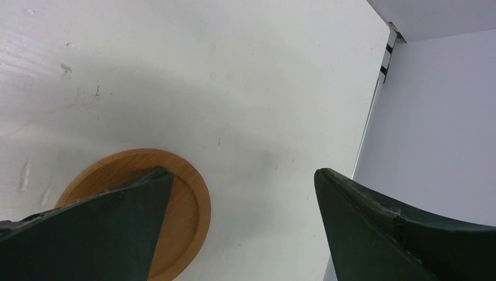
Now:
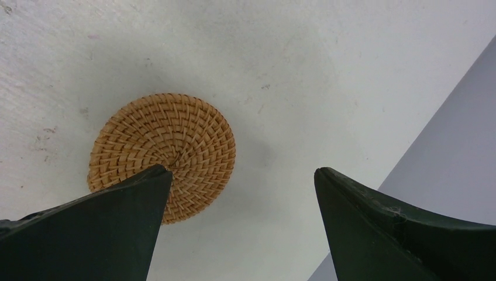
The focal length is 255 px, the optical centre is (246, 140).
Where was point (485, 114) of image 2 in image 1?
hidden
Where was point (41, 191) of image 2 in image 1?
out of view
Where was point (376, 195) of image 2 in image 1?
on the gripper
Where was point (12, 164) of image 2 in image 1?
out of view
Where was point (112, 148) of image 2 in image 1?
out of view
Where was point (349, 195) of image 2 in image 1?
on the gripper
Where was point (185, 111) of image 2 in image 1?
out of view
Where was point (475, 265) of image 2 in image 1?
on the gripper
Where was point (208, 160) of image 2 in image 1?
out of view
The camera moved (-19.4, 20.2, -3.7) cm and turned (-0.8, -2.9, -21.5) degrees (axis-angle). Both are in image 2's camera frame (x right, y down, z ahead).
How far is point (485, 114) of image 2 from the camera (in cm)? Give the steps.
In image 1: hidden, so can't triangulate
Depth ≈ 32.6 cm
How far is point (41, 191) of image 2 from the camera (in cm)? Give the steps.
In image 1: out of view, so can't triangulate
Depth ≈ 14.9 cm
